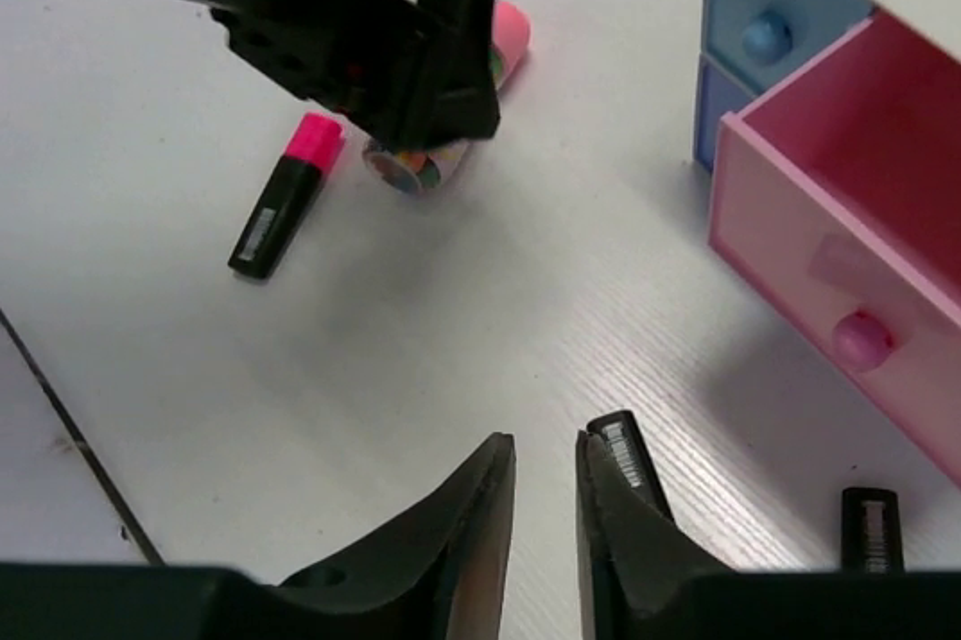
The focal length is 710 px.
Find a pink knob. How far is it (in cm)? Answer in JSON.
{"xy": [863, 341], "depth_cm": 21.9}
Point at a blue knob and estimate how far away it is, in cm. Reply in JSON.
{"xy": [766, 38], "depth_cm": 26.6}
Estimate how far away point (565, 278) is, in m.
0.38
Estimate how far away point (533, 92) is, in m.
0.42
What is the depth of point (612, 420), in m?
0.34
